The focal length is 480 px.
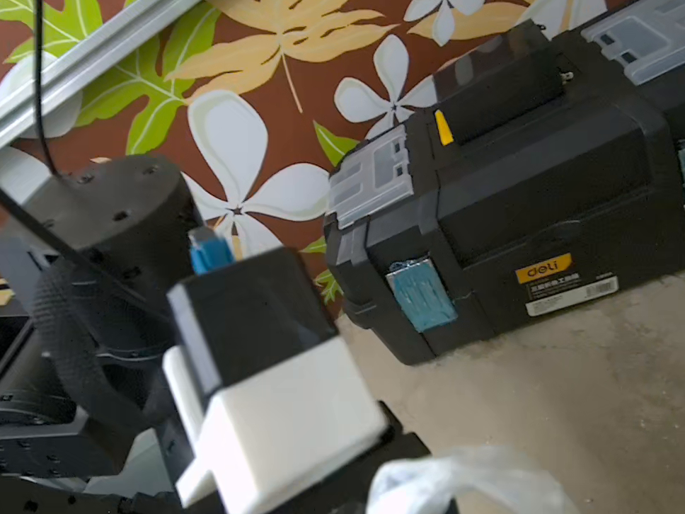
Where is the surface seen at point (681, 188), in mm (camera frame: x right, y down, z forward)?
(273, -51, 373)

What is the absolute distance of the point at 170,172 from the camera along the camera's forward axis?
0.622 feet

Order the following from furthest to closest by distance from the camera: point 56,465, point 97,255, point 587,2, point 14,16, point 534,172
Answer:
point 587,2, point 14,16, point 534,172, point 56,465, point 97,255

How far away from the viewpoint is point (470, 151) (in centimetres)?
42.7

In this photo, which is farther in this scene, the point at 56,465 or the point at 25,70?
the point at 25,70

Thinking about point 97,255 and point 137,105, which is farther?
point 137,105

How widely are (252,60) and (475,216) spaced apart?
0.296 meters

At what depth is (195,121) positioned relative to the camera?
1.775 ft

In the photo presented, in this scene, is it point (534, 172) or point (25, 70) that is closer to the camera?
point (534, 172)

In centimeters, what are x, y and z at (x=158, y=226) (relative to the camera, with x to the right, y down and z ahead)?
(-6.4, -1.0, 16.8)

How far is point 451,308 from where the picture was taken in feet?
1.489

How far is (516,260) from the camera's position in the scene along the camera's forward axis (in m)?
0.430

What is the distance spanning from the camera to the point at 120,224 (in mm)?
165

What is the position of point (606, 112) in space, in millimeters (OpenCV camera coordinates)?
(209, -106, 368)

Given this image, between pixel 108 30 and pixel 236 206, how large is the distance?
8.74 inches

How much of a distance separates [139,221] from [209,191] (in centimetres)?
43.5

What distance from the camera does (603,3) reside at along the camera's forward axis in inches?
23.24

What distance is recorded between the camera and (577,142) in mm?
372

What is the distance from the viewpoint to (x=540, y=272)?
439mm

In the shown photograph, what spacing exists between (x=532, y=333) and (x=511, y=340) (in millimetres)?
22

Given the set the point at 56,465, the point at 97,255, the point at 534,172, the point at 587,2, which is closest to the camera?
the point at 97,255

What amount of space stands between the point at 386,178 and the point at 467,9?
0.784 feet

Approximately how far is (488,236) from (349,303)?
5.89 inches
